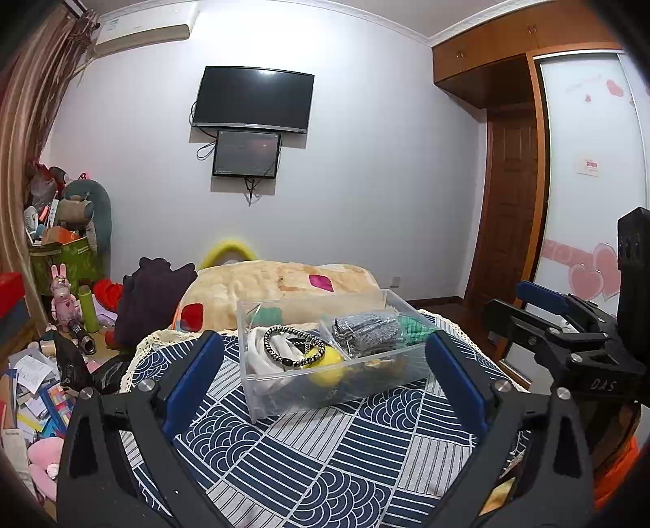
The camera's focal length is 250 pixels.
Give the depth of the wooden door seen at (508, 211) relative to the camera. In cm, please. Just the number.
174.3
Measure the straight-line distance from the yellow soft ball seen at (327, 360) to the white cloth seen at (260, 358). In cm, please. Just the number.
7.2
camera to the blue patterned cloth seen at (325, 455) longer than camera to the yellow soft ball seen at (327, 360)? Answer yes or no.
No
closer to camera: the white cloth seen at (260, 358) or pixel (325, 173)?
white cloth seen at (260, 358)
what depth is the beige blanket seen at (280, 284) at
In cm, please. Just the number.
80.9
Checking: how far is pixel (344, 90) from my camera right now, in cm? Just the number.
145.6
